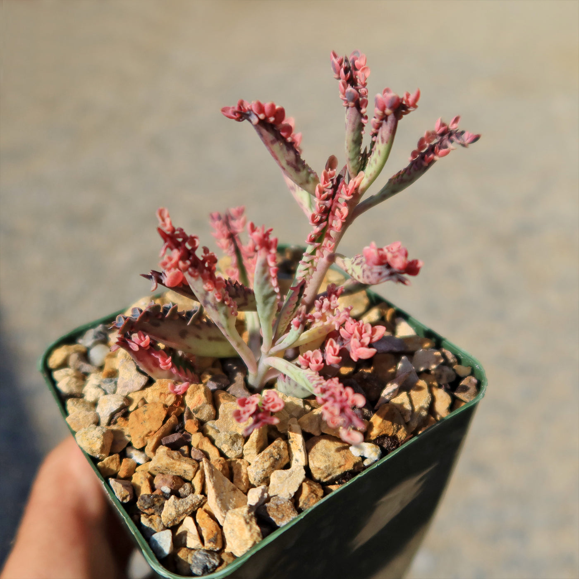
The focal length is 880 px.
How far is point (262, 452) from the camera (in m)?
0.19
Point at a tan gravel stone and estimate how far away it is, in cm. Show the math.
Position in the image: (221, 492)
Opposite edges: (204, 458), (228, 509)
Apparent span = sqrt((228 - 204)^2 + (509 - 458)^2) = 56 px
Real span: about 1.2 cm
Distance = focal length * real span / apparent span = 880 * 1.2 / 56 = 18.9 cm
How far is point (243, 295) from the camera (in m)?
0.20
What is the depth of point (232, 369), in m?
0.22
